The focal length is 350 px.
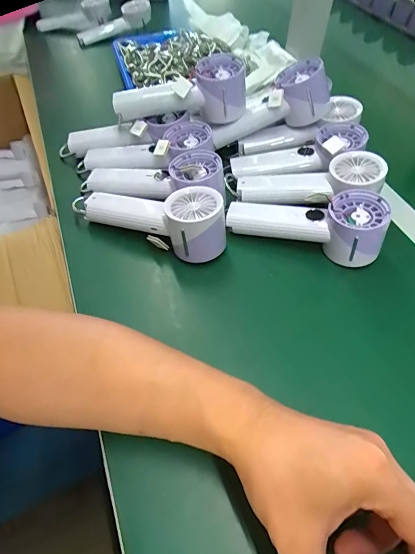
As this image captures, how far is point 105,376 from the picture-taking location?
0.27 metres

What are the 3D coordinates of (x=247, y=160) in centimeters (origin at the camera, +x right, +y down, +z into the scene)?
(5.6, -16.1, 48.9)

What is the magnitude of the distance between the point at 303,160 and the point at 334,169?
0.06 m

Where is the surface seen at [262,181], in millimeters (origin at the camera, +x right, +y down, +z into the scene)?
(71, -123, 458)

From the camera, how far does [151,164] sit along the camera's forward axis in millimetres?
471

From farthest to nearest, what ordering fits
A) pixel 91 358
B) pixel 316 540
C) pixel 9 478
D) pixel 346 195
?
pixel 9 478 → pixel 346 195 → pixel 91 358 → pixel 316 540

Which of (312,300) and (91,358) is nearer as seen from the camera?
(91,358)

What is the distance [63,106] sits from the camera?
0.64m

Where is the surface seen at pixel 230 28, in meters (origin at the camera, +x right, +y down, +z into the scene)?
(0.045, -0.484, 0.691)

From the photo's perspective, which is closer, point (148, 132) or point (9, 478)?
point (148, 132)

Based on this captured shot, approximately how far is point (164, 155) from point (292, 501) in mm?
381

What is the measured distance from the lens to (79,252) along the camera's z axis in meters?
0.47

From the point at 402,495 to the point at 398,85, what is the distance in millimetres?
1036

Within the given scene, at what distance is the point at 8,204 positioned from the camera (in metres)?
0.71

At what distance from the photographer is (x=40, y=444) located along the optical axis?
0.90m

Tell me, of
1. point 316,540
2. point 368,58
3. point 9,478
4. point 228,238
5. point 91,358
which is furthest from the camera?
point 368,58

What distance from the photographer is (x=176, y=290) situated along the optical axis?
38.4 centimetres

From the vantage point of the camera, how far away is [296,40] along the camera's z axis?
525mm

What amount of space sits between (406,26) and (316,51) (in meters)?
0.49

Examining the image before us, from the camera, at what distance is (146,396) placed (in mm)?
249

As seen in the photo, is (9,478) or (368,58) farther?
(368,58)

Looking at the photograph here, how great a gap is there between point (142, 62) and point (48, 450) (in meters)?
0.92

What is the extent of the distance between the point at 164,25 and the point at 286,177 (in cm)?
65.0
